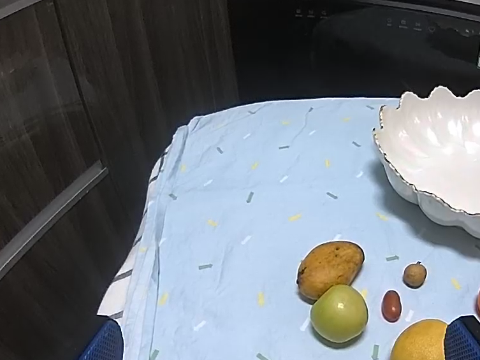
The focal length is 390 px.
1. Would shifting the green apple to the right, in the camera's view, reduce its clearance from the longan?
yes
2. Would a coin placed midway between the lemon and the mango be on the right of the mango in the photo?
yes
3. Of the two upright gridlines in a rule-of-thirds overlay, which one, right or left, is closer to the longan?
right
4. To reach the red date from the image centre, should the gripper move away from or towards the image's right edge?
towards
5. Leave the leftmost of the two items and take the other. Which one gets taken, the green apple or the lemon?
the lemon
